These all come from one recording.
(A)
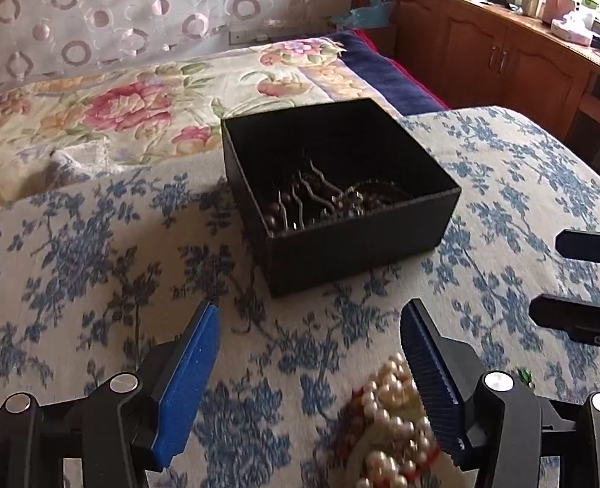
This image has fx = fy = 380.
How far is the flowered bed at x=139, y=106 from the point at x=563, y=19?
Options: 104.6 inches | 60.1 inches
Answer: 60.1 inches
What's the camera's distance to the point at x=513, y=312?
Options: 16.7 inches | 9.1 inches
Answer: 9.1 inches
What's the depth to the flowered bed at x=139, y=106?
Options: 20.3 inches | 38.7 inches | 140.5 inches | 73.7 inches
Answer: 38.7 inches
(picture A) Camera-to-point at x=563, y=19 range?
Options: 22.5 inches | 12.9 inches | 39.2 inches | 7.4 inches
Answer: 39.2 inches
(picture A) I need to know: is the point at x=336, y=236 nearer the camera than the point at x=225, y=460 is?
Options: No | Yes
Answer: No
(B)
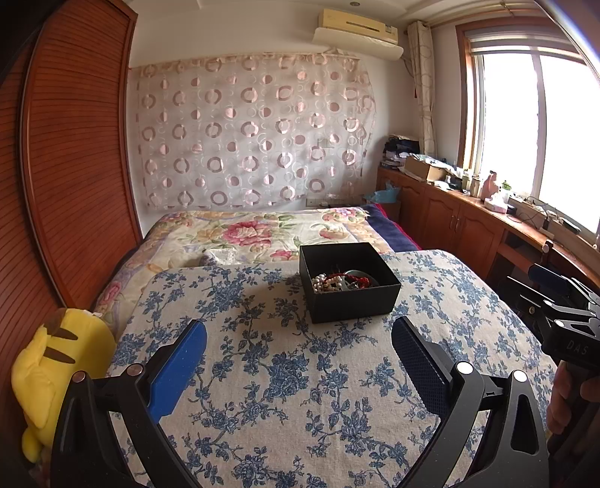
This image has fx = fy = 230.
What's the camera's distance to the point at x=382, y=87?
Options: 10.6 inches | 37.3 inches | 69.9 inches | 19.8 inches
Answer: 69.9 inches
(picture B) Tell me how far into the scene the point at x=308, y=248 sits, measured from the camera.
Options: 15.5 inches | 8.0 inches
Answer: 15.5 inches
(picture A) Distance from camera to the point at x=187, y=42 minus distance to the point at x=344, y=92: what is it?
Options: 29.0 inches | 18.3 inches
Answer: 29.0 inches
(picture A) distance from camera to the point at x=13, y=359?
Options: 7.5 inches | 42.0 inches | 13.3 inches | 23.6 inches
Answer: 7.5 inches
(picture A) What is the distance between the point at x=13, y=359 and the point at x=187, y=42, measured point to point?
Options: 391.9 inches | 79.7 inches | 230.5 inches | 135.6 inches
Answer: 79.7 inches
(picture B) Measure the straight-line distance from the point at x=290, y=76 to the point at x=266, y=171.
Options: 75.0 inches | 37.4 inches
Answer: 37.4 inches
